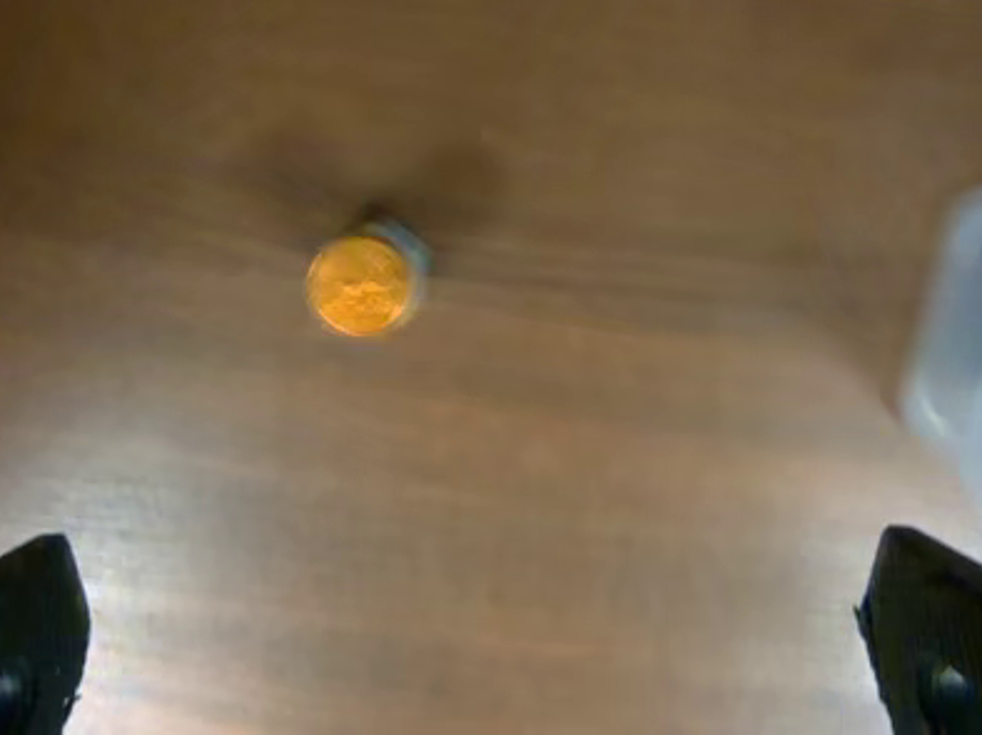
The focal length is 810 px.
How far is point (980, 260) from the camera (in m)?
0.344
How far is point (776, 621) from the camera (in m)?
0.384
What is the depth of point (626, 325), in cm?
36.0
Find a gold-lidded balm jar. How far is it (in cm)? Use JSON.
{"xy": [367, 270], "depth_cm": 31.2}
